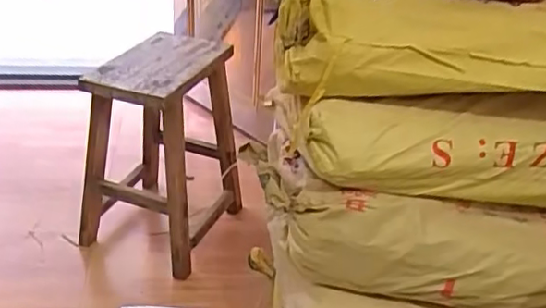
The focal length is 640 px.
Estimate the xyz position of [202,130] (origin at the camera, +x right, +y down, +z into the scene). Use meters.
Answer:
(-0.279, -0.092, 2.507)

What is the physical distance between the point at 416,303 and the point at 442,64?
43.3 centimetres

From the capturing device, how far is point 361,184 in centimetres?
107.2

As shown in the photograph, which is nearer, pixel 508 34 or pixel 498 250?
pixel 508 34

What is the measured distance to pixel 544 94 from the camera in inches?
41.77

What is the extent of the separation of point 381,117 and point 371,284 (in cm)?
29.8

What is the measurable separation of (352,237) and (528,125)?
1.147 ft

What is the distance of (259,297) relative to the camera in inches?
62.92

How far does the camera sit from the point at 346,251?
3.591 feet

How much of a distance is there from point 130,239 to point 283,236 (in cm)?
81.9

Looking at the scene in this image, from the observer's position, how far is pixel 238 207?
199.9cm

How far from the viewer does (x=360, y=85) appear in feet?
3.41

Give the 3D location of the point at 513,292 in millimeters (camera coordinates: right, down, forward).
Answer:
(412, 238, 1119)

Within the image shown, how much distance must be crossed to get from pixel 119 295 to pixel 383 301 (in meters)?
0.78

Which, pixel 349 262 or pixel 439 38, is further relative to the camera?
pixel 349 262

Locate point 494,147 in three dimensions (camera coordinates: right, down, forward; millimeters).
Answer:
(369, -11, 1084)

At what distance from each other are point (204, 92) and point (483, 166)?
63.03 inches

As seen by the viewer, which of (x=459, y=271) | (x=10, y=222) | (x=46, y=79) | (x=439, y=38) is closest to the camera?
(x=439, y=38)

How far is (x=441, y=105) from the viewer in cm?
107.9

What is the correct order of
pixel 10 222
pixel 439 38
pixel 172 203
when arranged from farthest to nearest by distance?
pixel 10 222 → pixel 172 203 → pixel 439 38

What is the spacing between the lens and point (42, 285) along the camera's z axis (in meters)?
1.62

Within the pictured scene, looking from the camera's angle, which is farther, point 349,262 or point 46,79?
point 46,79

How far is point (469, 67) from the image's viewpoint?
1017 millimetres
